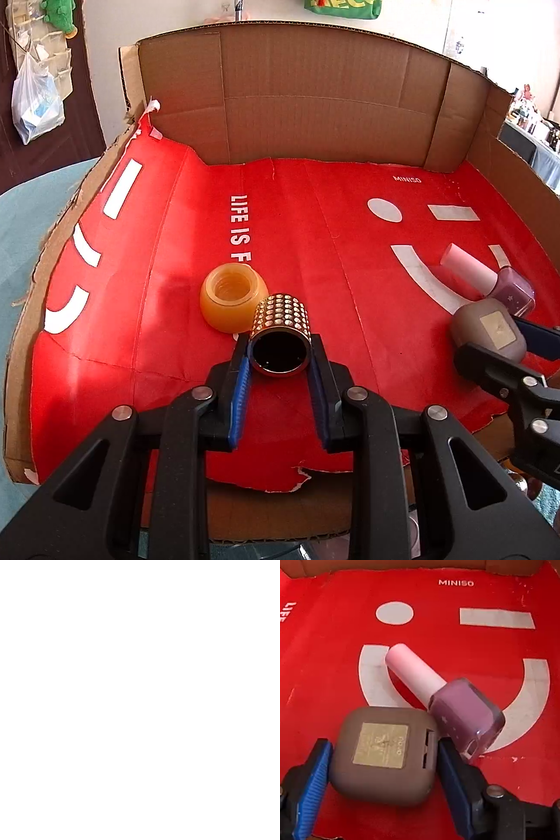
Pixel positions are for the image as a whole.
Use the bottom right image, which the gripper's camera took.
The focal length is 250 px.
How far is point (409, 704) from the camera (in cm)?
15.2
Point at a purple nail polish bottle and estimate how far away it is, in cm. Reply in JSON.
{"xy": [447, 701], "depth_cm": 11.2}
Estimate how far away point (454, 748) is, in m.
0.104
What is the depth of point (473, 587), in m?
0.219
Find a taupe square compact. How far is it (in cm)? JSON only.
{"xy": [384, 754], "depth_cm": 10.7}
